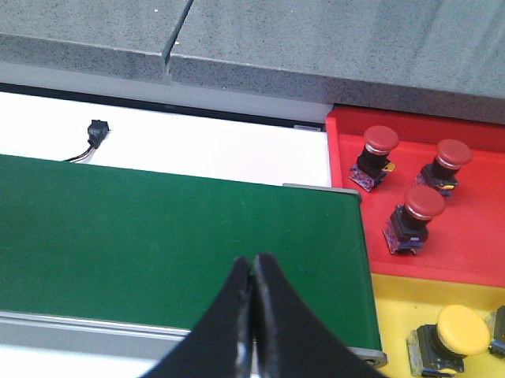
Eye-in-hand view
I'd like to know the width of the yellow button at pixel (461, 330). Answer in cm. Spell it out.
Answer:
four centimetres
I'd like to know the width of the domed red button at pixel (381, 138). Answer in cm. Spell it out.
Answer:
four centimetres
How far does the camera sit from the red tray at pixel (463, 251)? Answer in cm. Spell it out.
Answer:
forty-three centimetres
